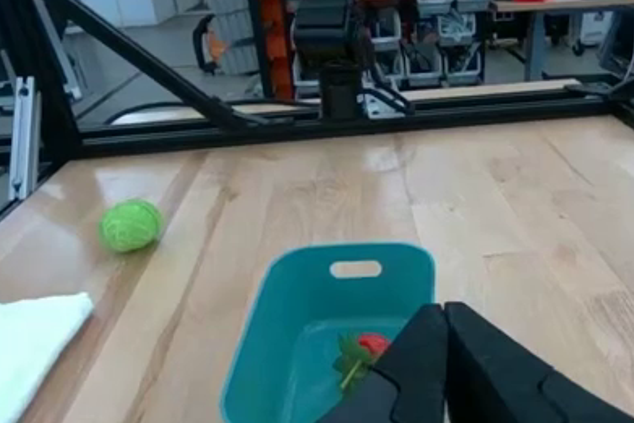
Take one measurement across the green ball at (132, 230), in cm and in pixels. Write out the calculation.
Actual span: about 4.2 cm
Edge pixels: (123, 203), (138, 248)
Span in pixels = sqrt((138 - 123)^2 + (248 - 203)^2) = 47 px
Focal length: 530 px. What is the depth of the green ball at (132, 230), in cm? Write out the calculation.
Depth = focal length * actual span / span in pixels = 530 * 4.2 / 47 = 47.4 cm
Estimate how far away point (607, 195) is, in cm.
52.0
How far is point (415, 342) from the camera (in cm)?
8.3
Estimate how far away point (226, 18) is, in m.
2.51
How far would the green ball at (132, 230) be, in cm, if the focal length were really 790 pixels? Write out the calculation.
Depth = focal length * actual span / span in pixels = 790 * 4.2 / 47 = 70.6 cm
